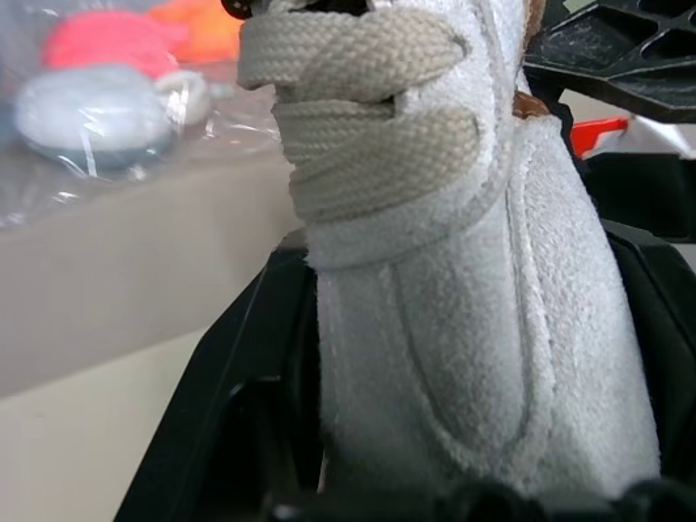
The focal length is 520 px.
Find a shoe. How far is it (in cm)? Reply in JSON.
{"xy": [446, 285], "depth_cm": 5.6}
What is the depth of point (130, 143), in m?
0.316
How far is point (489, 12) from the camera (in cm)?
6.5
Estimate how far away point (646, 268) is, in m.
0.071
